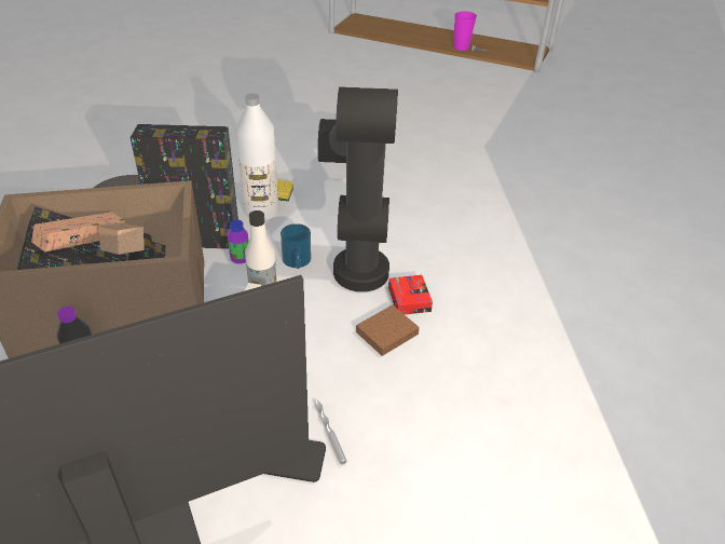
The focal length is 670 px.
How far away does the surface at (656,331) sit from the point where this was shot? Give it in metres. Roughly is fine.
1.4 m.
Which is further into the scene, the surface at (306,86) or the box at (121,239)?
The surface at (306,86).
What's the distance to the surface at (559,457) from the camera position? Give it in metres. Roughly is fine.
1.2 m.
What distance is there between the box at (121,239) and the surface at (176,341)? Give it in metres. Roughly is fine.
0.6 m.
Measure the straight-line distance from the surface at (366,10) to the surface at (349,274). Give it in metres. Roughly is fine.
1.7 m.
From the camera's point of view, which is nearer: the surface at (322,420) or the surface at (349,274)?
The surface at (322,420).
Is the distance from the camera to the surface at (176,341) greater than the distance to the surface at (366,10)? Return a boolean.
False
